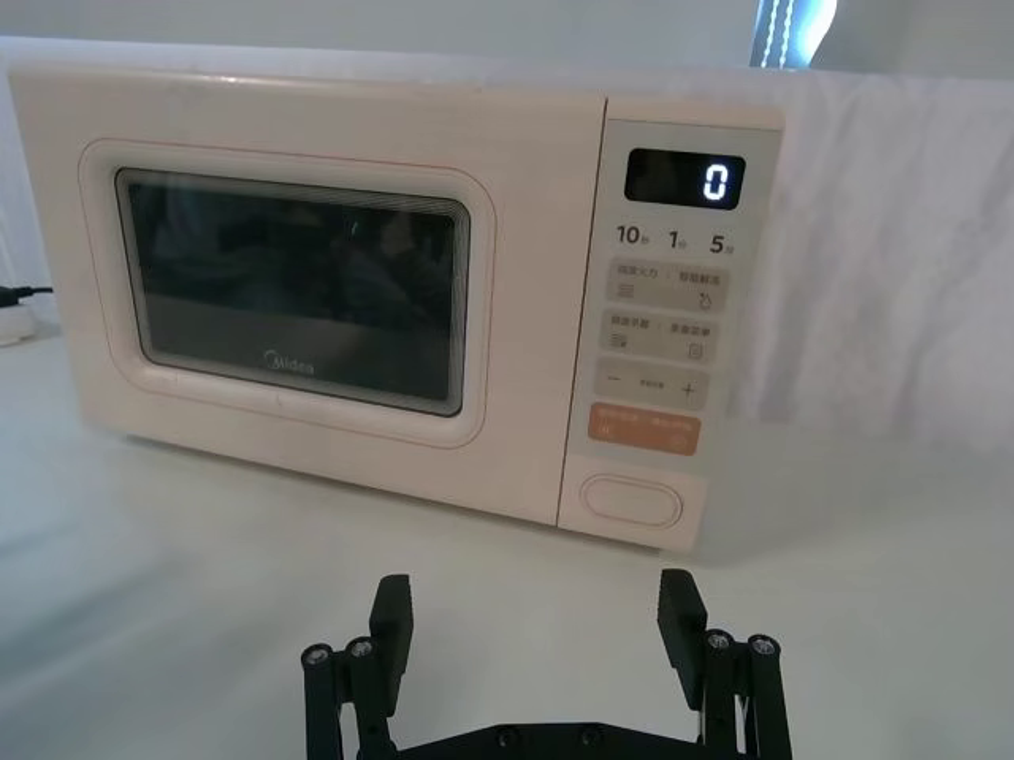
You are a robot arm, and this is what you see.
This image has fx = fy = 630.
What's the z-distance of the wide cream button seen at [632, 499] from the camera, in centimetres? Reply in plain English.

Relative to the camera, the wide cream button seen at [632, 499] sits at a depth of 35.4 centimeters.

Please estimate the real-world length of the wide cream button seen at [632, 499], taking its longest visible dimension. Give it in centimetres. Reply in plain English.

The actual length of the wide cream button seen at [632, 499] is close to 5.7 centimeters.

